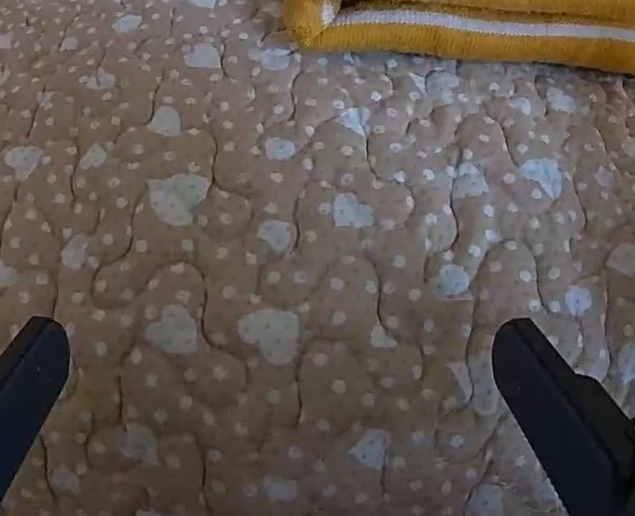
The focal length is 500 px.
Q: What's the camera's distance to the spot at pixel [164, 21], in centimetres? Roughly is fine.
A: 17 centimetres.
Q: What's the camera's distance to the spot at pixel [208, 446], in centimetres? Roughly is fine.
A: 12 centimetres.
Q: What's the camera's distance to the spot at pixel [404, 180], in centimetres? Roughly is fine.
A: 14 centimetres.
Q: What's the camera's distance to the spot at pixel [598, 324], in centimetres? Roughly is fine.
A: 13 centimetres.
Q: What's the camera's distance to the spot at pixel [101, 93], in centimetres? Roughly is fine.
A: 15 centimetres.
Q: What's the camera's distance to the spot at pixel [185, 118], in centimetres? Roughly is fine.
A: 15 centimetres.
